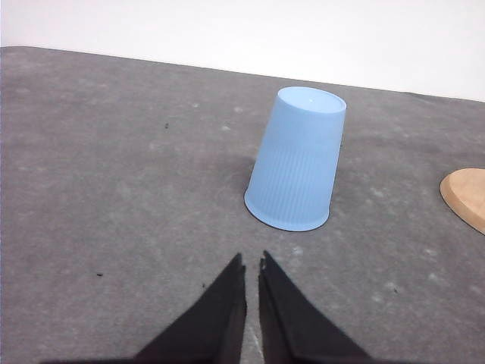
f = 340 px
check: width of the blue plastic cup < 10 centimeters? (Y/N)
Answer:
Y.
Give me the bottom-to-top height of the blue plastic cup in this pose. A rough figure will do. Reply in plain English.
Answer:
Its top is 11 centimeters up.
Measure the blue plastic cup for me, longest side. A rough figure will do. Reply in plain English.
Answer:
Roughly 13 centimeters at its longest.
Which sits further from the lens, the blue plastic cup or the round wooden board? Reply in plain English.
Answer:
The round wooden board is more distant.
